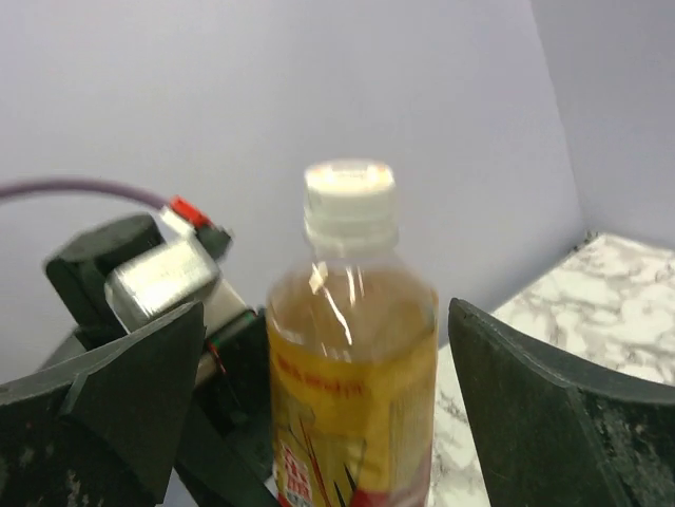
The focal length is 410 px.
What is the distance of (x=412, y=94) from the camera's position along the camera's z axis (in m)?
0.66

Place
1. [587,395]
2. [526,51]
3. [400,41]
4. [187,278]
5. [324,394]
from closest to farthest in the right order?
[587,395]
[324,394]
[187,278]
[400,41]
[526,51]

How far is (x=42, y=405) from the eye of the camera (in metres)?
0.07

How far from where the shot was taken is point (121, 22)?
19.69 inches

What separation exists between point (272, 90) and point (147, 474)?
1.833 feet

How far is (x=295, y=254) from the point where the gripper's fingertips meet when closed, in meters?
0.52

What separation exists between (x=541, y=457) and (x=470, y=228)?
0.73 meters

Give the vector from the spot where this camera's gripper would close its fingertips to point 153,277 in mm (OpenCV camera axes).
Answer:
(-72, -11, 21)

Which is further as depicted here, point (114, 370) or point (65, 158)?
point (65, 158)

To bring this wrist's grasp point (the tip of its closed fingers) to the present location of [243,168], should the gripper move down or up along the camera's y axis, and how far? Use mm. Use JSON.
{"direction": "up", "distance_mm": 147}

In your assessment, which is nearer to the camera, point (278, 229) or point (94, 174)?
point (94, 174)

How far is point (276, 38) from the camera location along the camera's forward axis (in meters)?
0.56

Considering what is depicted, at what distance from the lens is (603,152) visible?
0.74 metres

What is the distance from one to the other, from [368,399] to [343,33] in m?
0.58

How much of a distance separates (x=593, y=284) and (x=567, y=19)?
452mm

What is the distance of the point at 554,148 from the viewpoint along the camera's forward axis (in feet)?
2.60

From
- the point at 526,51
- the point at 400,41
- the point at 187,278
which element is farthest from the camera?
the point at 526,51

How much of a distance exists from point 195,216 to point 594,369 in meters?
0.17

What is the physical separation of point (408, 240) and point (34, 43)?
0.58 meters

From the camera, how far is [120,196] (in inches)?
21.81

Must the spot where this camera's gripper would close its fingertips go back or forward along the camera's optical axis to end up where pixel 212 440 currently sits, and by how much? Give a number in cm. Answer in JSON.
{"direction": "forward", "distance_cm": 3.6}

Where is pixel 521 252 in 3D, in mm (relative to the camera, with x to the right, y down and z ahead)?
(369, -7, 841)

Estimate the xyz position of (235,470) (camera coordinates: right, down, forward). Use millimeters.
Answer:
(-48, 98, 189)

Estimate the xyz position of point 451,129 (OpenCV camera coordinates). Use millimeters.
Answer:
(189, -216, 701)

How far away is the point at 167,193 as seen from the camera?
572 mm

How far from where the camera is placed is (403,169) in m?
0.69

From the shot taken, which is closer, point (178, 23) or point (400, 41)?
point (178, 23)
